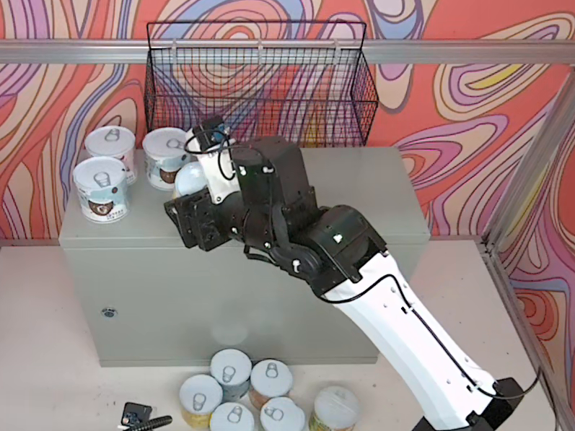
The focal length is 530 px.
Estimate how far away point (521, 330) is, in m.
1.115
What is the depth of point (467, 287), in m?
1.176
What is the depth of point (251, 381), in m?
0.936
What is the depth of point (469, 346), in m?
1.059
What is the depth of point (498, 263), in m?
1.271
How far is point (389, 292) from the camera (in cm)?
51.1
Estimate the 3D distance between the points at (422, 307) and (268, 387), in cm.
45.6
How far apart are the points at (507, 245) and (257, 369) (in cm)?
72.2
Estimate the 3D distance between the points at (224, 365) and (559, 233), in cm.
71.6
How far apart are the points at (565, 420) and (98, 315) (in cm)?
89.5
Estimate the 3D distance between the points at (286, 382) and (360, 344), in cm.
40.3
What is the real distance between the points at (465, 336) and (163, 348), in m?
0.611
